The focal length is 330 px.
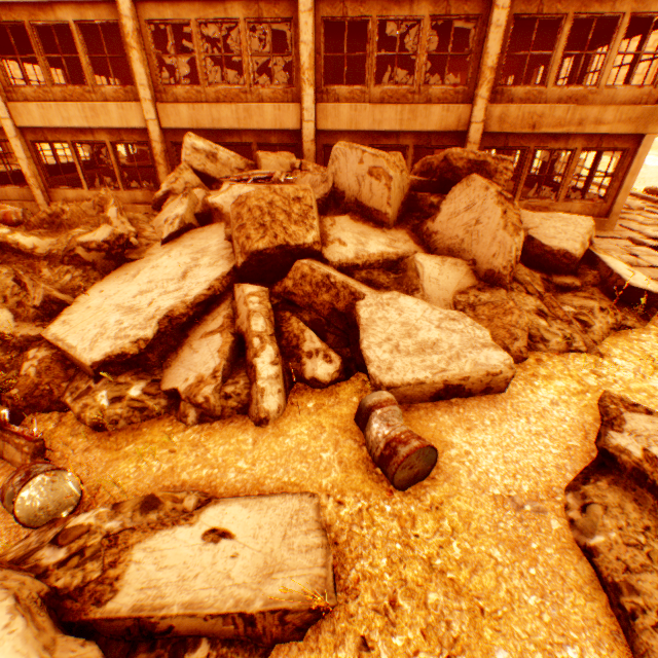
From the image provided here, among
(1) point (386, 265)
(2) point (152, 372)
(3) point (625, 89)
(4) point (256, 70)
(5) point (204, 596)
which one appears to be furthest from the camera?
(4) point (256, 70)

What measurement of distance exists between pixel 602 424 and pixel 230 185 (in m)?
8.04

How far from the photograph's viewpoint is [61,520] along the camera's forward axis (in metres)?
2.98

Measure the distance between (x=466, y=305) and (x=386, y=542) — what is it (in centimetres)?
412

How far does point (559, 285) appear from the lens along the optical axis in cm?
666

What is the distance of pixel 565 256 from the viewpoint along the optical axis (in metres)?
6.59

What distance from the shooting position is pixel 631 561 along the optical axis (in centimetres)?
250

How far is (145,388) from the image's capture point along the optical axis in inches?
184

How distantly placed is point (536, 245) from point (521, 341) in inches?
121

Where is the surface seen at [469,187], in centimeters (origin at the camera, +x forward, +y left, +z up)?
(610, -260, 262)

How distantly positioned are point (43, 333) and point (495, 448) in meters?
6.95

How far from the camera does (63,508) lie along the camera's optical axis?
3293 mm

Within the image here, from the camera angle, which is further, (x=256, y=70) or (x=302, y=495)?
(x=256, y=70)

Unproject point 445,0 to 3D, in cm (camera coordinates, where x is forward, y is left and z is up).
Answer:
(852, -302, 851)

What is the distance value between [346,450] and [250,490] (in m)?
1.06

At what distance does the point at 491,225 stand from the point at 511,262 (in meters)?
0.75

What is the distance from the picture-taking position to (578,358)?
16.9ft

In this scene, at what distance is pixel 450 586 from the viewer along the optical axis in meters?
2.55

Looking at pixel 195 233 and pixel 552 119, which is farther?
pixel 552 119

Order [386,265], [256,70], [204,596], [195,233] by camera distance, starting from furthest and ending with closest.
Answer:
1. [256,70]
2. [195,233]
3. [386,265]
4. [204,596]

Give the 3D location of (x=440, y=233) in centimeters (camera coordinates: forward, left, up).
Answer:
(659, -224, 191)

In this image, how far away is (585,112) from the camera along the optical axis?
9375 millimetres

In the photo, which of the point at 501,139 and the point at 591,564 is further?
the point at 501,139
